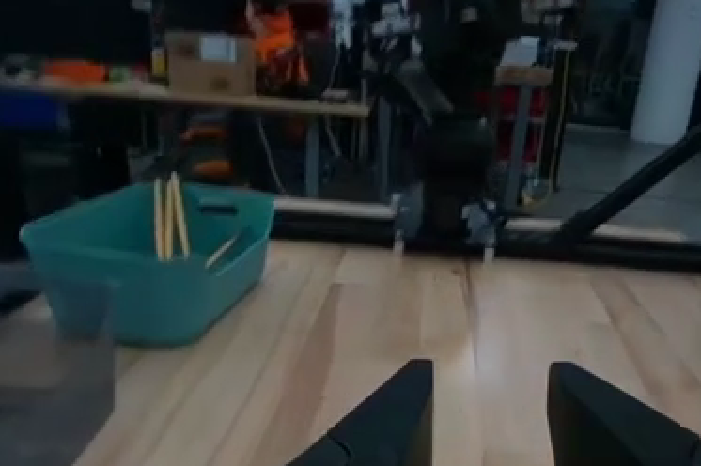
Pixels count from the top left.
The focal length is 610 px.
how far r the fingers from the teal bin seen at (179,310)
(in cm)
=> 40.8
